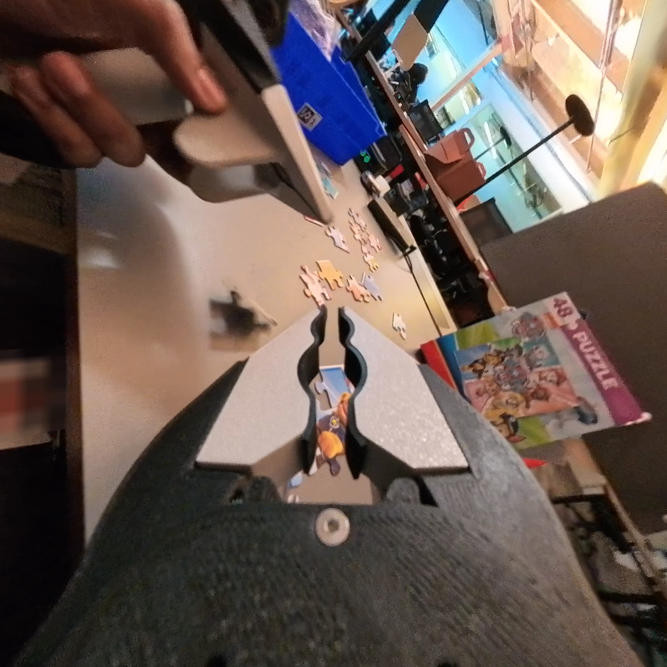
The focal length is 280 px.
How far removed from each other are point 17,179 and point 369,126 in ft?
2.48

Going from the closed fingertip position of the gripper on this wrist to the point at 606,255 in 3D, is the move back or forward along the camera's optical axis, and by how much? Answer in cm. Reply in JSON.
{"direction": "forward", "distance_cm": 29.6}

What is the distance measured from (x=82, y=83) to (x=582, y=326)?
20.60 inches

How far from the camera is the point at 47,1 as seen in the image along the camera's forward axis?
0.10 m

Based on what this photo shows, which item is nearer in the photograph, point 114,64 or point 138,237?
point 114,64

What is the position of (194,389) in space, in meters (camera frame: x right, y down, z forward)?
(-0.083, 0.033, 0.167)

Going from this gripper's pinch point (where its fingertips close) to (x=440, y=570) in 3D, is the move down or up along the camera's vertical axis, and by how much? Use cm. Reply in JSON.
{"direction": "down", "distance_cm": 5.2}

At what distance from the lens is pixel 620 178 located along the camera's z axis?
13.473 feet

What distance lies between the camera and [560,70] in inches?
173.16

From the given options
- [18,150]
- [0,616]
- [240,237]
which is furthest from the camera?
[240,237]

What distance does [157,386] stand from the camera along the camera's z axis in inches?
5.99

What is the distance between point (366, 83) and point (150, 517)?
3.20 meters

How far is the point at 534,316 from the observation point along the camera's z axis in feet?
1.32

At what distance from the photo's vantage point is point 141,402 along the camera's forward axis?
0.470 feet

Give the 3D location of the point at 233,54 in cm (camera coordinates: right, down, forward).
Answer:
(-4.5, -12.5, 12.5)

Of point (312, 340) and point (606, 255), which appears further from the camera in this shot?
point (606, 255)

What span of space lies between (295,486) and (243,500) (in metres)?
0.14

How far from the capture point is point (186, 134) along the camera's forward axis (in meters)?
0.12

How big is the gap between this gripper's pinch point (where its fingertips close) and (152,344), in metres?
0.10

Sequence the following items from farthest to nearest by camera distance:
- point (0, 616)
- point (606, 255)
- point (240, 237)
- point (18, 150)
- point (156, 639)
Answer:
point (606, 255), point (240, 237), point (18, 150), point (0, 616), point (156, 639)

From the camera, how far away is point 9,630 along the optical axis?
3.58 inches

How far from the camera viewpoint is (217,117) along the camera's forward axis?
132 mm

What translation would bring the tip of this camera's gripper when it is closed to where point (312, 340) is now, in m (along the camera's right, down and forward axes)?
(-0.008, 0.017, -0.048)

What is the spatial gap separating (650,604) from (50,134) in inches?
212.04

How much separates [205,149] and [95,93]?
0.04 metres

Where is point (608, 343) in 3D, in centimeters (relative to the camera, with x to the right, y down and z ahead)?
(41.2, 1.5, 41.9)
